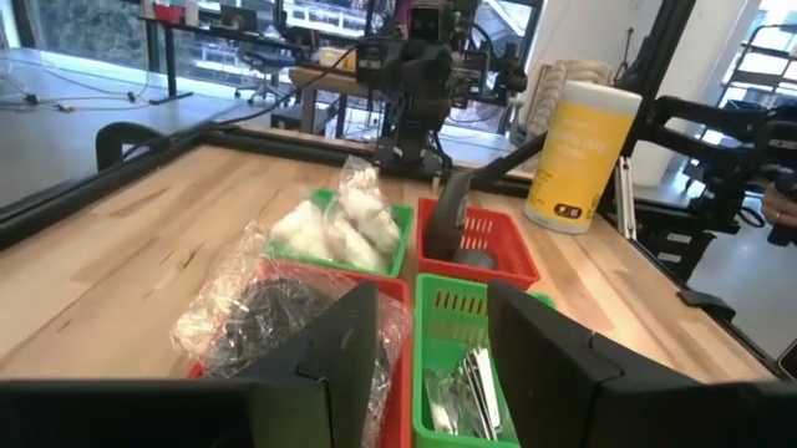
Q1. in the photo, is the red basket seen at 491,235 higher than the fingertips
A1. yes

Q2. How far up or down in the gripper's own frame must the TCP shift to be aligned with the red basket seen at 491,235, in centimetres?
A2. down: 12.1

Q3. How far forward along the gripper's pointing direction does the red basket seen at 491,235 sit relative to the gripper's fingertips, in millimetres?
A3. 361

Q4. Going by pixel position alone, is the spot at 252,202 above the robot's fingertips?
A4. yes

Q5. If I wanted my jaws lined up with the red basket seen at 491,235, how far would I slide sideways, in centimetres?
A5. right: 9.8

